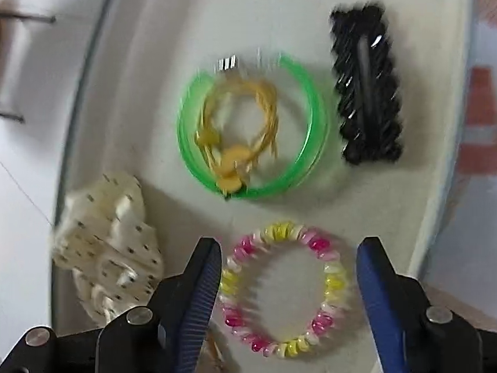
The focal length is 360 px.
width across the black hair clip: 0.030 m
